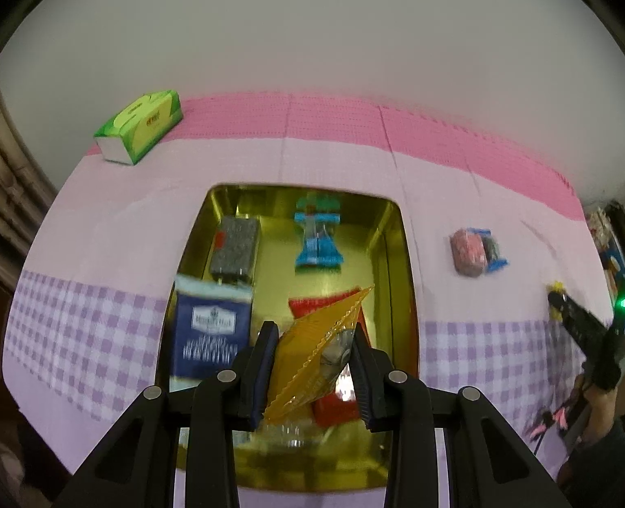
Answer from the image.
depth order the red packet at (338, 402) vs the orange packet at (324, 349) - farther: the red packet
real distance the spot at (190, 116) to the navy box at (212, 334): 398 mm
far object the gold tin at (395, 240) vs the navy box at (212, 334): the gold tin
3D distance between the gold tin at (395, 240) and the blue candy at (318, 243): 70 mm
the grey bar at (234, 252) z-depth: 206 mm
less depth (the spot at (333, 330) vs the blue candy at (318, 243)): the spot at (333, 330)
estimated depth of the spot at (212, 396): 62 mm
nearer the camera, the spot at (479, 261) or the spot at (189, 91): the spot at (479, 261)
